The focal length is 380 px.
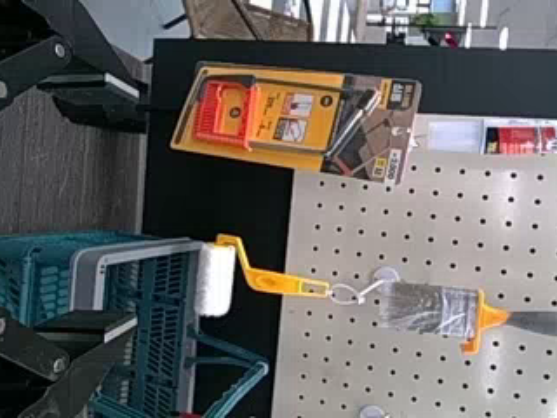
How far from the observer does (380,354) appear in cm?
47.6

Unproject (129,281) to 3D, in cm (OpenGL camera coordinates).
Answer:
(-21.7, -10.6, -56.8)

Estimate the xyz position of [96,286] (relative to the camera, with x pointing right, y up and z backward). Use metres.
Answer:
(-0.166, -0.071, -0.357)

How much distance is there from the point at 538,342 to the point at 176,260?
1.553ft

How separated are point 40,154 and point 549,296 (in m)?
0.624

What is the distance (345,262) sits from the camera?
0.490 m

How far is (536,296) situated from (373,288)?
0.625 feet

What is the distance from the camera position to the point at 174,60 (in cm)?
59.6

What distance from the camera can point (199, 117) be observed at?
0.464 metres

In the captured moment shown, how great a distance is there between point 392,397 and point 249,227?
298 mm

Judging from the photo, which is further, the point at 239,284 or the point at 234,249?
the point at 239,284

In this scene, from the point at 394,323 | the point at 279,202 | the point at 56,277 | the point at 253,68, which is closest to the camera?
the point at 394,323

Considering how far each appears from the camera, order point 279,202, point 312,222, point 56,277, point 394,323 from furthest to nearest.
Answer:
point 279,202 > point 312,222 > point 56,277 > point 394,323

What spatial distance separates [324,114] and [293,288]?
19.8 centimetres

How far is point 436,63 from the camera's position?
482mm

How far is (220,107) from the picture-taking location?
0.462 m

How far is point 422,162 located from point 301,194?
160mm

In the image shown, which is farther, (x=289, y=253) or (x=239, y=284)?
(x=239, y=284)

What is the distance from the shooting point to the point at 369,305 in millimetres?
481

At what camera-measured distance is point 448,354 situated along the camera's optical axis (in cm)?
45.0

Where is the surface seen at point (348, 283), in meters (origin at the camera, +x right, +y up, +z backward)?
(0.093, -0.097, -0.489)

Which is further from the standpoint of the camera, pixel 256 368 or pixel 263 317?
pixel 263 317

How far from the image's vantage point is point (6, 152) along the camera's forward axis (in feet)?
1.403
